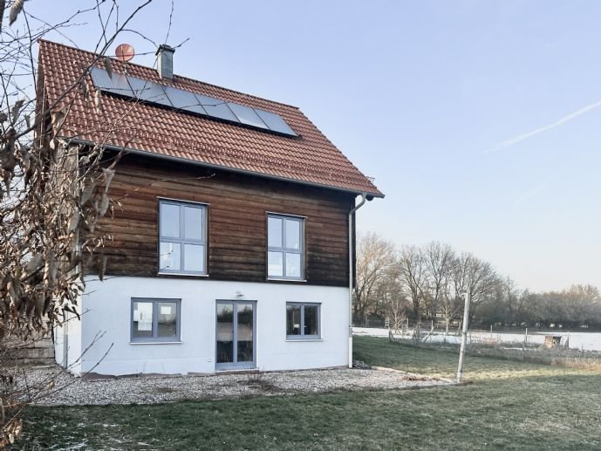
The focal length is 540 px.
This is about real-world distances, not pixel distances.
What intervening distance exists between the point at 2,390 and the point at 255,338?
962 centimetres

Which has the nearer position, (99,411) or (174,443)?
(174,443)

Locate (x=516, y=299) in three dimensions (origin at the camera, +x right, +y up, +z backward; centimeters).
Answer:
(2215, -759, -5576)

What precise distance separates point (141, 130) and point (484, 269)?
52.7 meters

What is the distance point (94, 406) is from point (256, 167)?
6.57m

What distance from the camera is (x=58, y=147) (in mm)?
2464

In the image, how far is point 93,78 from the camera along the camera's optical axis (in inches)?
477

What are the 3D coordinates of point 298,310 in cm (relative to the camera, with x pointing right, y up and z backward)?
(-4, -208, -1340)

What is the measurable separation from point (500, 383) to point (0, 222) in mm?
11363

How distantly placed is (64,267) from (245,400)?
6.89m

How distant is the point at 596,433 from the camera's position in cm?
741

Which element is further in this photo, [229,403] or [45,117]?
[229,403]

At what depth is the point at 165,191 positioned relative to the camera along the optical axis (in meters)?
11.5

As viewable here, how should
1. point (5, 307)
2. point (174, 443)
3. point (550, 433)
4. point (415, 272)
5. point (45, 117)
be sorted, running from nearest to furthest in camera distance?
1. point (5, 307)
2. point (45, 117)
3. point (174, 443)
4. point (550, 433)
5. point (415, 272)

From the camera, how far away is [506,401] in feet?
30.9

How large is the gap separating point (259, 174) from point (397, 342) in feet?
44.0

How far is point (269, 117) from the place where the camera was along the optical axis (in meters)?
15.7

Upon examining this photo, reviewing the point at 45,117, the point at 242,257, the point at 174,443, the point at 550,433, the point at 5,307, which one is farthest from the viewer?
the point at 242,257

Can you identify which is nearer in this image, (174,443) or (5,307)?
(5,307)

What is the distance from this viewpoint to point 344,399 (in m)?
9.02

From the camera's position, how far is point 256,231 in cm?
1274

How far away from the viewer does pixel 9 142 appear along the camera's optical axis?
2230 millimetres

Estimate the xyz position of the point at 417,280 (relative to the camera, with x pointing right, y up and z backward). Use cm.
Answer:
(1230, -578, -5730)
